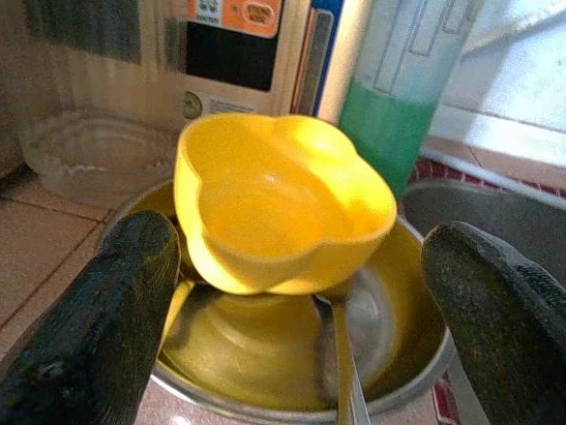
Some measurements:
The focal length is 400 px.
Judge whether the shallow metal dish at [285, 373] lies more than 300 mm away from the camera. Return a boolean. -> false
Guess how far the point at [132, 75] is from the lens. -> 246 mm
For the point at [482, 364] and the spoon at [344, 362], which is farther from the camera? -> the spoon at [344, 362]
farther from camera: the point at [231, 309] than the point at [201, 110]? Return a boolean. -> false
